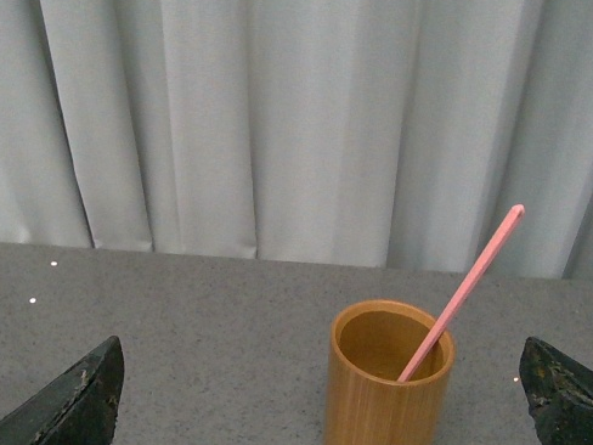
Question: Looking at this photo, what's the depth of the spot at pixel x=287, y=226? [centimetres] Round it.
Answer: 63 centimetres, roughly.

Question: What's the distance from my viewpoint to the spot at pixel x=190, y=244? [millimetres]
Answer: It's about 632 millimetres away.

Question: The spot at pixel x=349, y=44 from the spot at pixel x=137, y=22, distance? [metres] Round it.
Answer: I'd say 0.23 metres.

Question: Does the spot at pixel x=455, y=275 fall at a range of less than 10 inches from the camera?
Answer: no

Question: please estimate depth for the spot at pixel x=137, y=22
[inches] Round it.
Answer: Close to 21 inches.

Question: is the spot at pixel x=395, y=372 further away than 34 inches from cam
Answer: no

